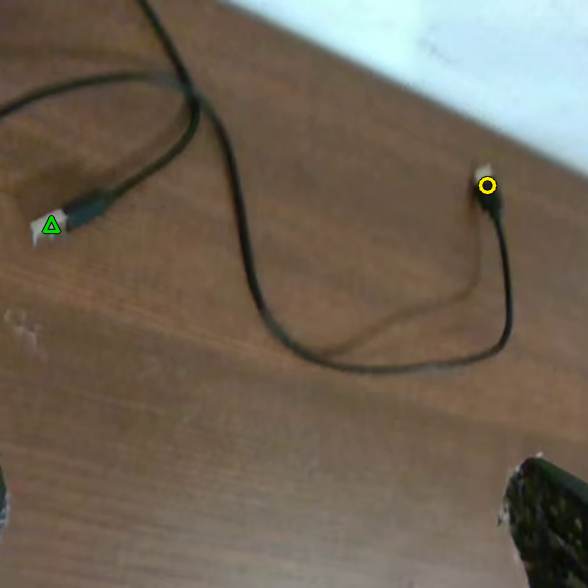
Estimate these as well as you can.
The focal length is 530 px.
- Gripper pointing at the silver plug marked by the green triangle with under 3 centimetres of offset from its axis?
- no
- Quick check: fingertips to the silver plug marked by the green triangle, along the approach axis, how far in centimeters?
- approx. 12.1 centimetres
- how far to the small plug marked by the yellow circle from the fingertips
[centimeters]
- approx. 23.1 centimetres
